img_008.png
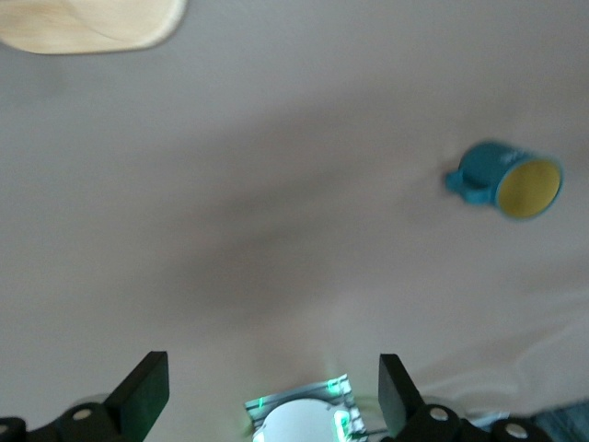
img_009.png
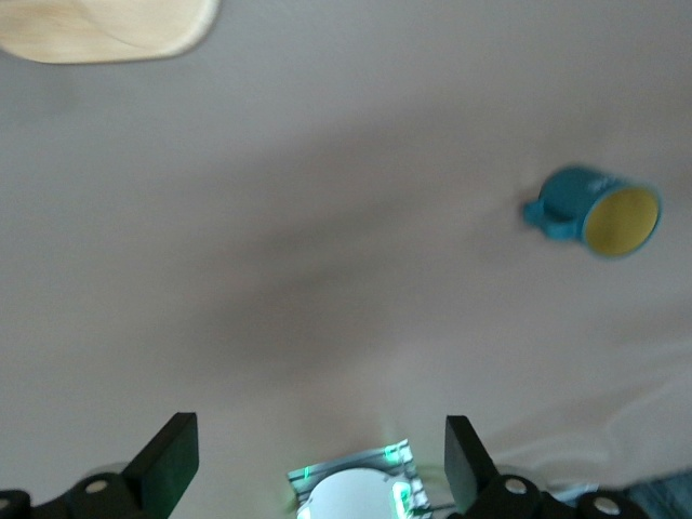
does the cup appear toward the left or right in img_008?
Right
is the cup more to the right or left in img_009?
Right
